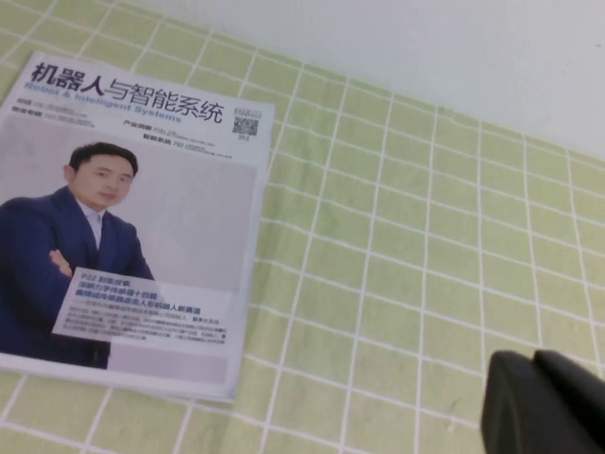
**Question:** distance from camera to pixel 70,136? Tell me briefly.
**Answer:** The camera is separated from pixel 70,136 by 18 in.

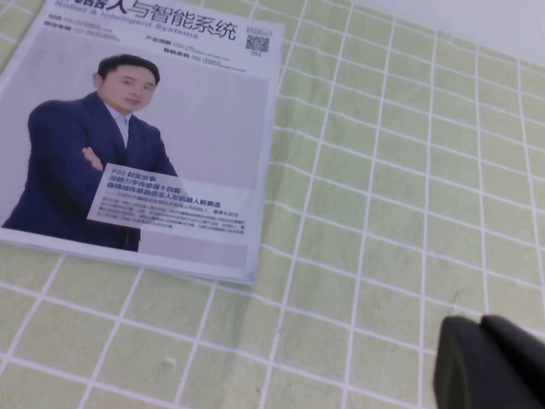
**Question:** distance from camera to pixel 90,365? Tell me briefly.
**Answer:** The camera is separated from pixel 90,365 by 12 in.

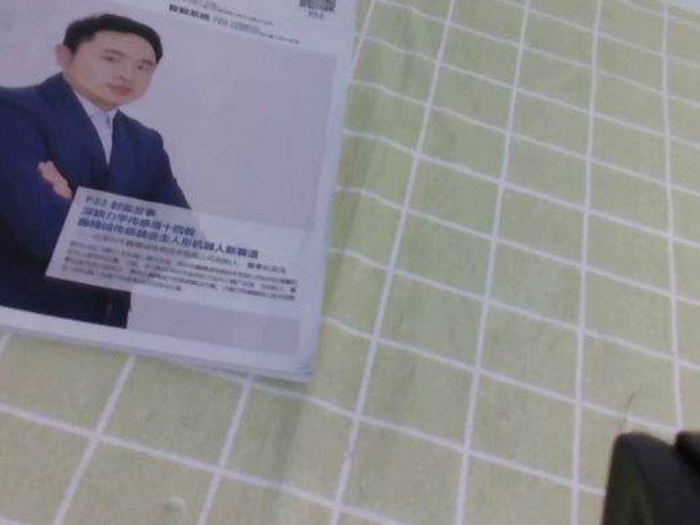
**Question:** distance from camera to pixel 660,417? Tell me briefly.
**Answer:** The camera is separated from pixel 660,417 by 15 in.

